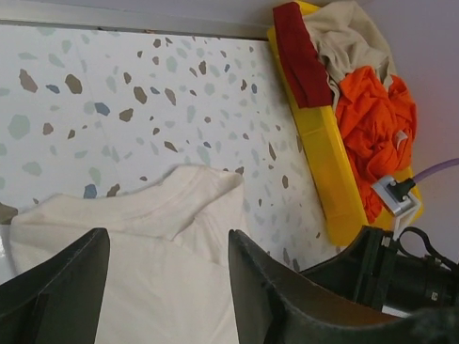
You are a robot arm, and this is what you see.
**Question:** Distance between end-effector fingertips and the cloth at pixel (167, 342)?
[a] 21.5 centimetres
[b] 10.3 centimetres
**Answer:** a

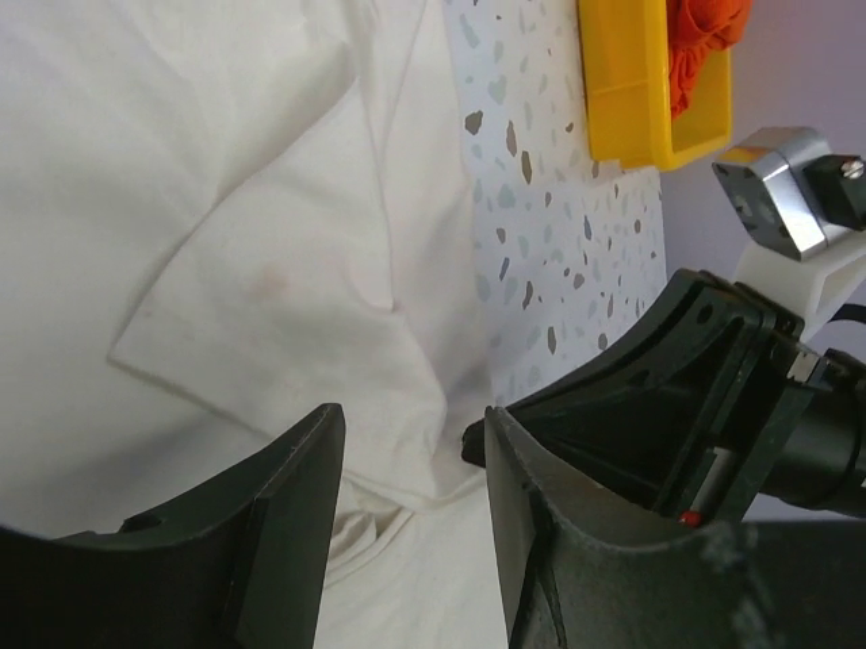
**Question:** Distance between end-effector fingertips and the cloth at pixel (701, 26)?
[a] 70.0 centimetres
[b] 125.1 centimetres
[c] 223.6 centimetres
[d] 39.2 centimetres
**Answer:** d

